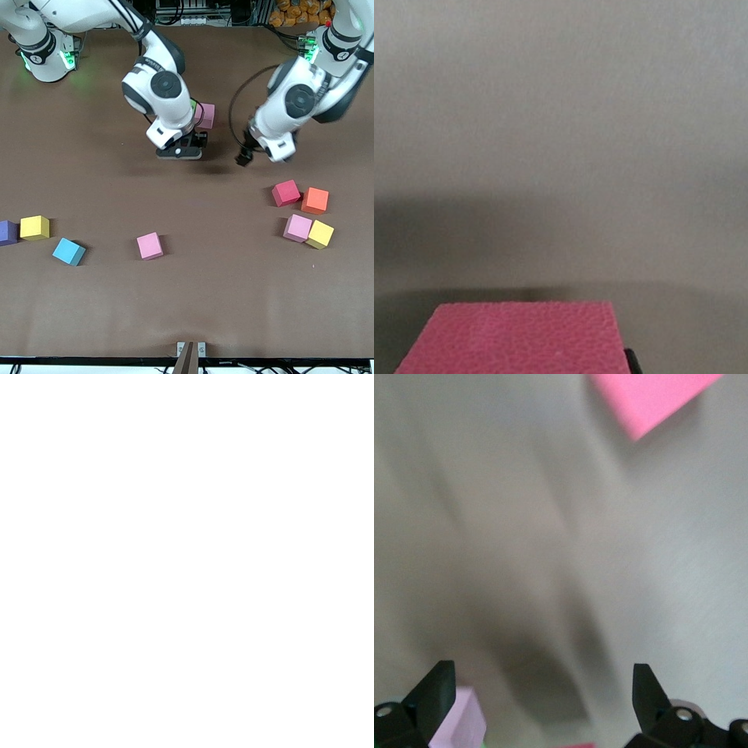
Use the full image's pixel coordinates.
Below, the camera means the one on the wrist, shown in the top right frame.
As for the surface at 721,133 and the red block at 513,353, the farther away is the surface at 721,133.
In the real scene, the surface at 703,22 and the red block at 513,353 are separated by 15.3 centimeters, point to point.
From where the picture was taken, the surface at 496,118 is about 21.9 centimeters away.
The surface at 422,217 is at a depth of 22.8 centimeters.
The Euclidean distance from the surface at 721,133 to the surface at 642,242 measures 5.8 centimeters.
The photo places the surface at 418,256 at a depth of 23.1 centimeters.
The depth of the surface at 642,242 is 22.0 centimeters.
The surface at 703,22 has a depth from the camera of 20.5 centimeters.
